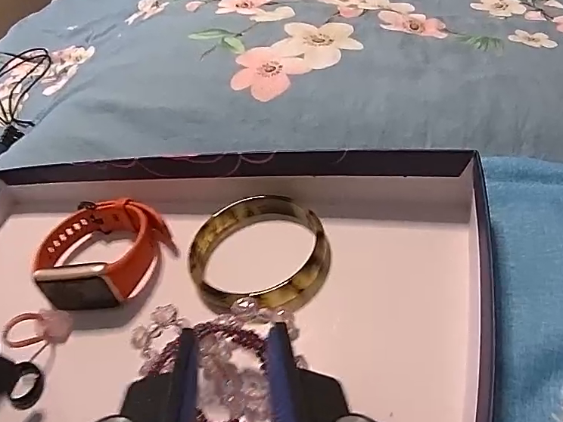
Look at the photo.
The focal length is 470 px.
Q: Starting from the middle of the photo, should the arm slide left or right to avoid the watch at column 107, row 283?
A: right
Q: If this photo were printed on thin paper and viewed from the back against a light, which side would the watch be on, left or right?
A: right
